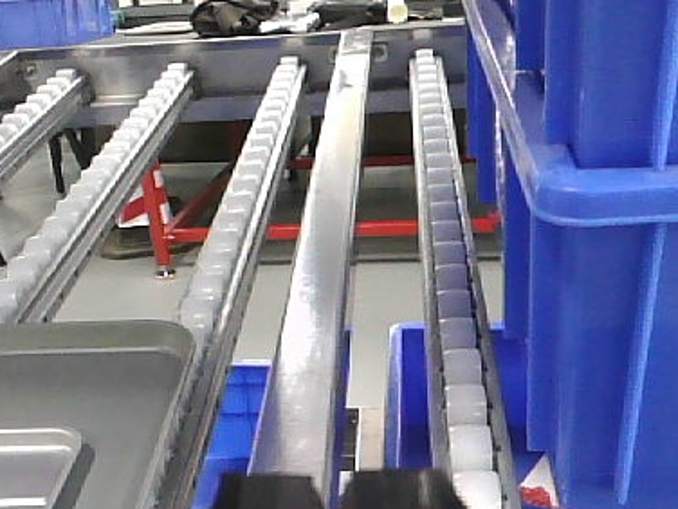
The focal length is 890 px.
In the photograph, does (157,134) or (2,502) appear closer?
(2,502)

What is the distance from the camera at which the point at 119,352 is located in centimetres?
51.8

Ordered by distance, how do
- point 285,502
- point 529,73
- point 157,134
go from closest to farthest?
1. point 285,502
2. point 529,73
3. point 157,134

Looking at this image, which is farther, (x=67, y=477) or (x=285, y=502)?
(x=67, y=477)

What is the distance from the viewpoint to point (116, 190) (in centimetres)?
87.8

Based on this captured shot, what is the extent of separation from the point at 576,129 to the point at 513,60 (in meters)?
0.131

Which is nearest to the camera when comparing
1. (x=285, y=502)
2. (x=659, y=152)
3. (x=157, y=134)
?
(x=285, y=502)

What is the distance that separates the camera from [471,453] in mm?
447

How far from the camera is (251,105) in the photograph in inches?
52.14

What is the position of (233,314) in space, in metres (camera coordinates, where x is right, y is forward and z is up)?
(-0.070, 0.588, -0.040)

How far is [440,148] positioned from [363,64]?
0.968ft

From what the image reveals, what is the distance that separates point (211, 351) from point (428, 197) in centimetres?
34.8

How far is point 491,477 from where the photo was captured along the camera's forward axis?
0.437 m

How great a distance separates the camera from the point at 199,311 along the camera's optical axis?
0.569 meters

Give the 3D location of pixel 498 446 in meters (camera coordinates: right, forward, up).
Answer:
(0.082, 0.458, -0.099)

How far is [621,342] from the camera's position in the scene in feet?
1.205

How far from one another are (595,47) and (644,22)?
17mm

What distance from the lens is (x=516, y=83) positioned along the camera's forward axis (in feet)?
1.396

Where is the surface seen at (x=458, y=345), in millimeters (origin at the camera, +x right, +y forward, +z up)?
(73, 540, -55)

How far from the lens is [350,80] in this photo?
1.135 metres

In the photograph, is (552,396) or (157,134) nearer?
(552,396)

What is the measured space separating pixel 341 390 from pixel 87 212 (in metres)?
0.399

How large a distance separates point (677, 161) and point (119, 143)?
76.8 centimetres
